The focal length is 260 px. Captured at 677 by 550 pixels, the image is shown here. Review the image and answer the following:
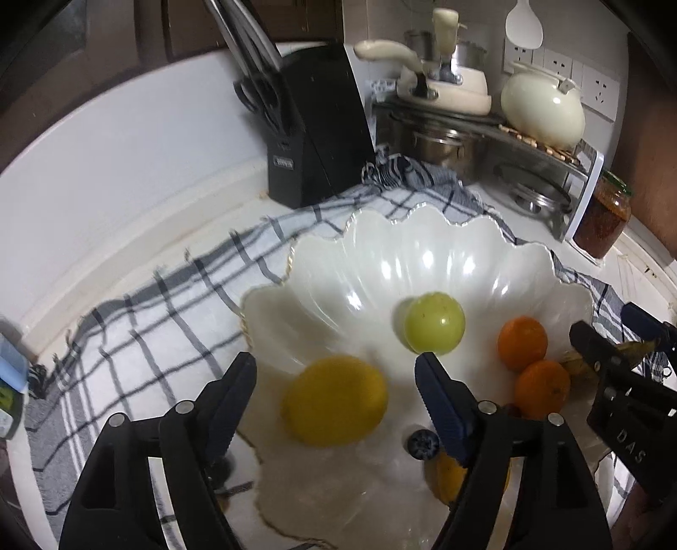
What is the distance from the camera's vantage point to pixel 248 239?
29.9cm

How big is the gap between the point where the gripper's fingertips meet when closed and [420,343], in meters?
0.077

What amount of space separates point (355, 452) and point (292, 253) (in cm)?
14.5

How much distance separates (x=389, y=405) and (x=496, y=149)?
1.666 ft

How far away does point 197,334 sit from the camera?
221mm

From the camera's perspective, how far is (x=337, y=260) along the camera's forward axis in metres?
0.208

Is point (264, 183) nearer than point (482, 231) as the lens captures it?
No

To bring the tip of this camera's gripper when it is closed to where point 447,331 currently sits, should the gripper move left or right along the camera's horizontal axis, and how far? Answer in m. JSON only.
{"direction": "right", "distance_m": 0.079}

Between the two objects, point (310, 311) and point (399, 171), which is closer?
point (310, 311)

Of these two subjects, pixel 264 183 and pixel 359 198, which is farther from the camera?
pixel 264 183

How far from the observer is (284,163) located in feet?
1.040

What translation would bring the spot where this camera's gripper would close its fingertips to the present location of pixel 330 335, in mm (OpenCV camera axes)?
(-4, 2, 68)

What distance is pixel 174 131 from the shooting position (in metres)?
0.248

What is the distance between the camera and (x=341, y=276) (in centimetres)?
21.1

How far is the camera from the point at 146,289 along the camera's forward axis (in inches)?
10.12

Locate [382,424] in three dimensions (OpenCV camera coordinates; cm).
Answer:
(3.3, 9.5, 16.0)

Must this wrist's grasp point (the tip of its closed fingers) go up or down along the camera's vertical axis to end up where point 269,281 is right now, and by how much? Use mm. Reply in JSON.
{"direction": "up", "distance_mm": 40}

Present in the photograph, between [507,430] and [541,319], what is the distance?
0.185 meters

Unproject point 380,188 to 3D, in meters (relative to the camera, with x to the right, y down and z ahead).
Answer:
(0.068, -0.150, 0.370)

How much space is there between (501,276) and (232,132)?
39.1cm

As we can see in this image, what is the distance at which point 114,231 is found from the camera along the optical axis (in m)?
0.257

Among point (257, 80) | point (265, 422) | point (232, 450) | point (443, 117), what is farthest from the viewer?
point (443, 117)

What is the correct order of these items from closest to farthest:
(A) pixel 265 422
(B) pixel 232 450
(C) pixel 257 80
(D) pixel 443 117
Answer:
1. (A) pixel 265 422
2. (B) pixel 232 450
3. (C) pixel 257 80
4. (D) pixel 443 117

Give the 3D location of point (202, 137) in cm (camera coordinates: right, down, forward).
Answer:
(-18.4, -20.8, 28.4)

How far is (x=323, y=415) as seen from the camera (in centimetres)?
12.5

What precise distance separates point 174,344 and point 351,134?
339 millimetres

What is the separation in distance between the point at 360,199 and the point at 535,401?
309mm
